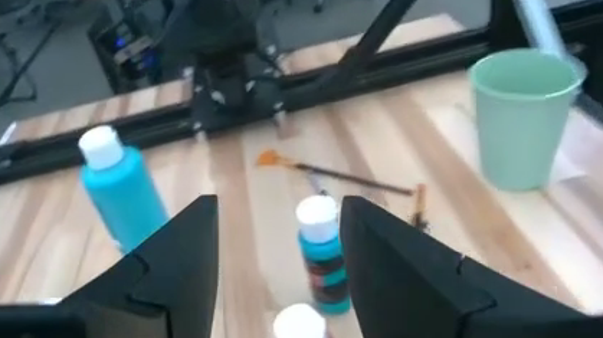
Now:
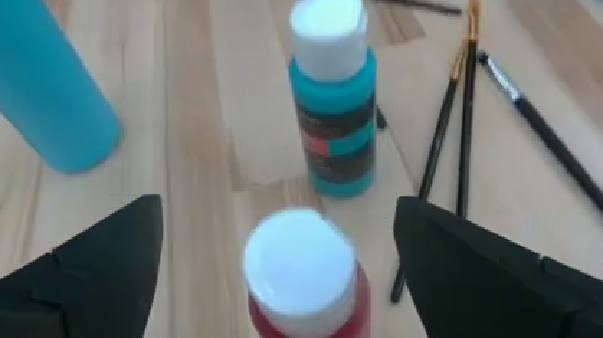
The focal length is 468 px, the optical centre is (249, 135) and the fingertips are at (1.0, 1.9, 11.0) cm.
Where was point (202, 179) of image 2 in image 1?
[246, 303]
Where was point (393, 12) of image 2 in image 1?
[370, 192]
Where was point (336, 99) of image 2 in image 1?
[324, 252]
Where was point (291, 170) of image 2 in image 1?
[301, 296]
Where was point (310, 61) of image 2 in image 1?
[309, 232]
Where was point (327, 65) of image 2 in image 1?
[318, 235]
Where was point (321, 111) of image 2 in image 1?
[317, 259]
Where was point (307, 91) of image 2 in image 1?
[308, 249]
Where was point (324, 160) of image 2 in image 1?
[320, 288]
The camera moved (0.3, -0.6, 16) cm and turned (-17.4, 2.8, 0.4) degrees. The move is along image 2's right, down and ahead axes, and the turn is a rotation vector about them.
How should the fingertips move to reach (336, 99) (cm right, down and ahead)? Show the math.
In image 1: (324, 252)
Lens distortion: small
Without the rotation = (324, 252) rotated by (17.4, -2.8, -0.4) degrees = (299, 107)
Shift in x = 299 - 336 = -37 px
Pixels from centre = 299 - 249 = 50 px
Depth = (focal length * move right - pixels from centre * move ahead) / shift = (468 * 0.3 - 50 * 16) / (-37) = (140.4 - 800) / (-37) = -659.6 / (-37) = 17.8 cm
Right of the camera = (x - centre x) * depth / focal length = (336 - 249) * 17.8 / 468 = 3.3 cm
Down from the camera = (y - centre y) * depth / focal length = (99 - 135) * 17.8 / 468 = -1.4 cm
From the fingertips = (right, down, depth) - fingertips = (3.3, -1.4, 17.8) - (1.0, 1.9, 11.0) = (2.3, -3.3, 6.8) cm
Between the fingers? no
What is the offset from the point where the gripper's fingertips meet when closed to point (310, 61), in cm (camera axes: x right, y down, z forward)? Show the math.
In image 1: (309, 232)
Lens distortion: small
Without the rotation = (309, 232) rotated by (17.4, -2.8, -0.4) degrees = (285, 88)
Shift in y = 88 - 61 = 27 px
Pixels from centre = 88 - 135 = -47 px
Depth = (focal length * move down - pixels from centre * move ahead) / shift = (468 * (-0.6) - (-47) * 16) / 27 = (-280.8 - (-752)) / 27 = 471.2 / 27 = 17.5 cm
Right of the camera = (x - centre x) * depth / focal length = (310 - 249) * 17.5 / 468 = 2.3 cm
Down from the camera = (y - centre y) * depth / focal length = (61 - 135) * 17.5 / 468 = -2.8 cm
From the fingertips = (right, down, depth) - fingertips = (2.3, -2.8, 17.5) - (1.0, 1.9, 11.0) = (1.3, -4.7, 6.5) cm
Between the fingers? no
